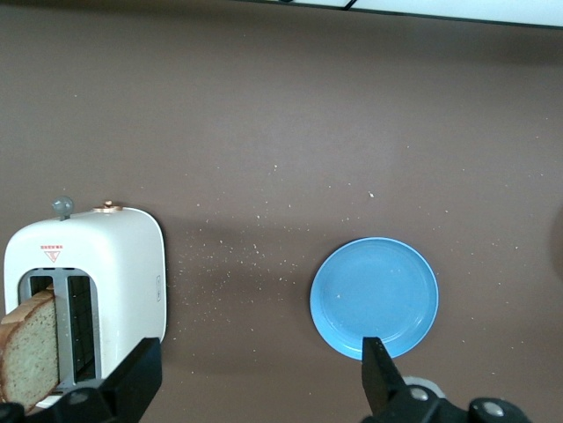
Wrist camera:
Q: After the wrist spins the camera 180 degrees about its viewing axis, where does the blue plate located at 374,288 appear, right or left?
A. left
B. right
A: A
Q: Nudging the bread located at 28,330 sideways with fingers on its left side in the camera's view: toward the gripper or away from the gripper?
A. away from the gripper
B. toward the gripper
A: B
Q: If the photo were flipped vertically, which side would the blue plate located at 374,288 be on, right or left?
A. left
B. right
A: B
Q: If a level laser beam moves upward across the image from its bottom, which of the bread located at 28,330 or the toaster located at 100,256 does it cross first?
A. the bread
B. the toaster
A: A
